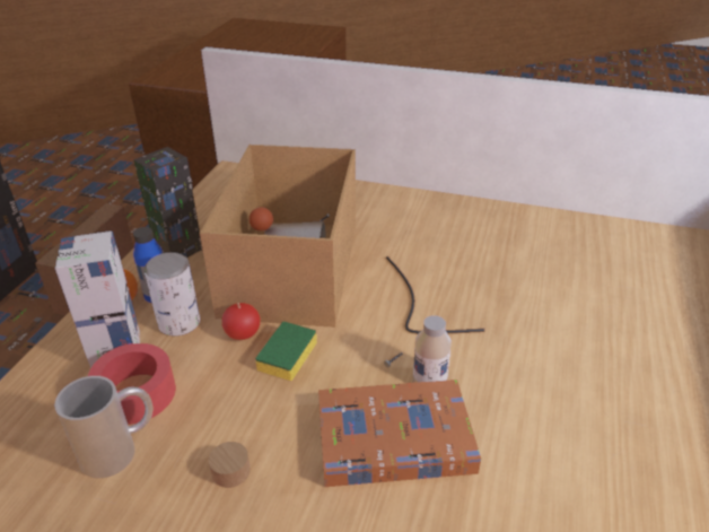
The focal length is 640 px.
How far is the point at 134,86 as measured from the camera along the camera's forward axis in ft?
6.62

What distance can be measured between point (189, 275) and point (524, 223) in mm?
674

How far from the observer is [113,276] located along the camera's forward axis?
2.893 feet

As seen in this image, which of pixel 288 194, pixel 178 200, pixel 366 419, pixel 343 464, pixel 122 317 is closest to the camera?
pixel 343 464

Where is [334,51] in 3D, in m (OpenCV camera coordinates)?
(-0.074, -0.804, 2.407)

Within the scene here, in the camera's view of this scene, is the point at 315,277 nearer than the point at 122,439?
No

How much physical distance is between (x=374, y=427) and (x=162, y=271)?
0.39m

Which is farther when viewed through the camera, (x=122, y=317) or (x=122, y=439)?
(x=122, y=317)

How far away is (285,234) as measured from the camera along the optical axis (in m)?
1.14

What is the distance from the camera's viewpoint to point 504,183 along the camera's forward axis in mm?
1335

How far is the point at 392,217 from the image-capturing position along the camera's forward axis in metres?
1.31

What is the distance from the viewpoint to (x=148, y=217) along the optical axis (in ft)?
3.81

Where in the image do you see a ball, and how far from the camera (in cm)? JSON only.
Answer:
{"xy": [261, 219], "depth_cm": 112.3}

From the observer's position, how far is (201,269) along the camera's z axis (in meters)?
1.17

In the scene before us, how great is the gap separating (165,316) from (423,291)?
0.43 m

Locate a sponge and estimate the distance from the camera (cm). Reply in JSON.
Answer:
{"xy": [286, 350], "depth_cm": 95.9}

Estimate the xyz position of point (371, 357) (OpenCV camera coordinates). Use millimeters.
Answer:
(27, 140, 986)

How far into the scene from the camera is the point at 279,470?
0.82m

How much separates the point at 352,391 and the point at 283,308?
0.21 meters

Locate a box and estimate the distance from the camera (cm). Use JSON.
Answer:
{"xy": [169, 201], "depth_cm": 111.6}
